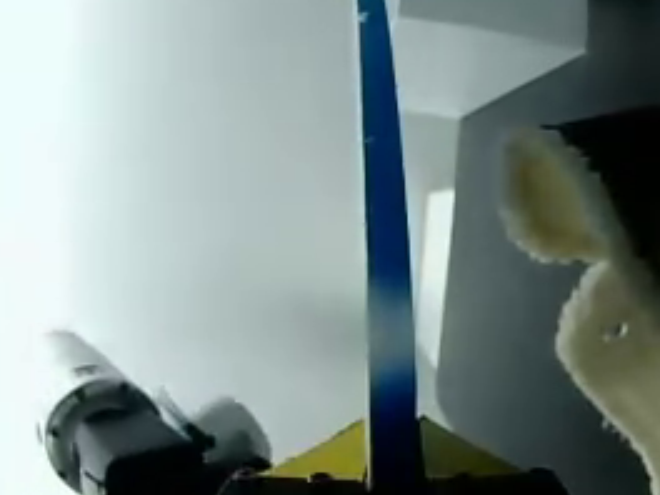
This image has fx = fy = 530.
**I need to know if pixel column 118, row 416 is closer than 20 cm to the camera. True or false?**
False.

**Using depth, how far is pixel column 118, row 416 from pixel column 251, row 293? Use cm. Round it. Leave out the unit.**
124

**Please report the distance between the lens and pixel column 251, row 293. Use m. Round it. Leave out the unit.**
1.56

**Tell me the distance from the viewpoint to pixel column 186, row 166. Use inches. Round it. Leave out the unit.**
60

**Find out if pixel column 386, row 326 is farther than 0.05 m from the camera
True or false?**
True.

